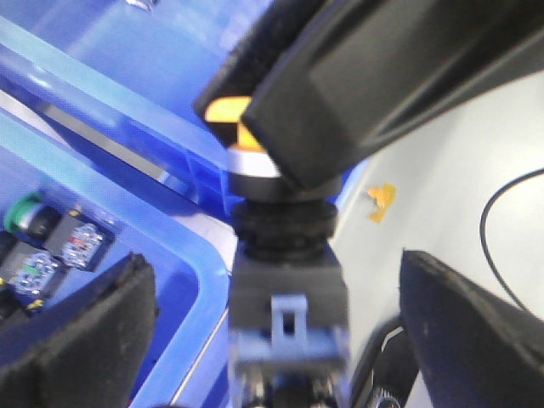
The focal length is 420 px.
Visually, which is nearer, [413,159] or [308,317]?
[308,317]

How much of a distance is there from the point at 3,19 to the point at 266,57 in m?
0.23

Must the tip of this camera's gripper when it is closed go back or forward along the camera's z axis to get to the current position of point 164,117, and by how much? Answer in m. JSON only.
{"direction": "forward", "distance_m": 0.139}

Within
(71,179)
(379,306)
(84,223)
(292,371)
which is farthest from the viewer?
(379,306)

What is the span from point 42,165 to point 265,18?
0.602ft

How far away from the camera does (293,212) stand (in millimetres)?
117

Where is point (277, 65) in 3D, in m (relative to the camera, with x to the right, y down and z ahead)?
(0.001, -0.030, 0.105)

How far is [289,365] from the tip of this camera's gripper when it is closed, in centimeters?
1.7

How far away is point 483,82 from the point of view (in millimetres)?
100

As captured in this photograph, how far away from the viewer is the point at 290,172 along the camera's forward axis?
0.346 feet

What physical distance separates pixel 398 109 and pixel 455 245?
3.482 ft

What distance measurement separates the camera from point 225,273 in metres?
0.24

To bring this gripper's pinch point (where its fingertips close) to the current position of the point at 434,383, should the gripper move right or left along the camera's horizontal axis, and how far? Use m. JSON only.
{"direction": "right", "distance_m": 0.037}

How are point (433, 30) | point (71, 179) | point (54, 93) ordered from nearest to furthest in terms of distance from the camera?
1. point (433, 30)
2. point (71, 179)
3. point (54, 93)

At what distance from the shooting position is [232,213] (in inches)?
4.98

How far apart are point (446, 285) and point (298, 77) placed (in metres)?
0.06

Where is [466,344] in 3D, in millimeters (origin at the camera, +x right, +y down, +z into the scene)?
(37, 30, 81)

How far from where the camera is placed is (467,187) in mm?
1114

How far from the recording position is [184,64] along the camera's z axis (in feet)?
1.44

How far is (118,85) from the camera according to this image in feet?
0.84

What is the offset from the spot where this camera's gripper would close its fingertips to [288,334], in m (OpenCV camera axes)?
(0.005, 0.008, 0.002)

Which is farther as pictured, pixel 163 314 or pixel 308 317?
pixel 163 314

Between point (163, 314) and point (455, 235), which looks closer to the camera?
point (163, 314)

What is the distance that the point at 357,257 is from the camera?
105.0cm

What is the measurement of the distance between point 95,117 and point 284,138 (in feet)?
0.69

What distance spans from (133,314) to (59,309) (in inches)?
0.82

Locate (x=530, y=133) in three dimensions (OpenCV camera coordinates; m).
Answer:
(0.714, -0.146, 1.171)
